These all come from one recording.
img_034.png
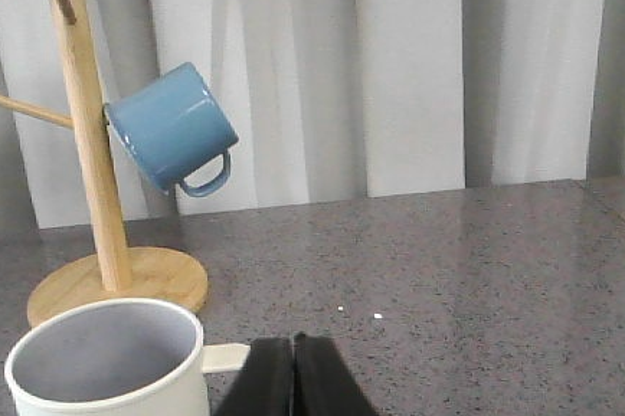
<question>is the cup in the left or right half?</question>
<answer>left</answer>
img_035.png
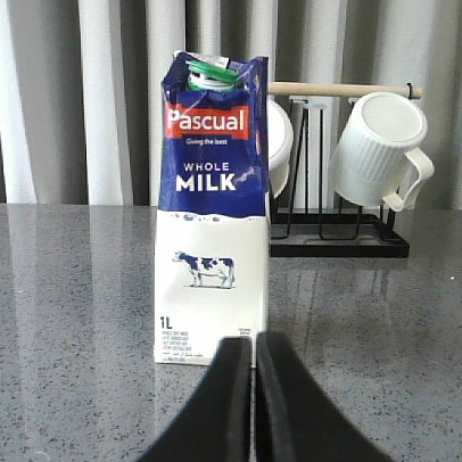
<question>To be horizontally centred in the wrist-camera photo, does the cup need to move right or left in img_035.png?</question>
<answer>left</answer>
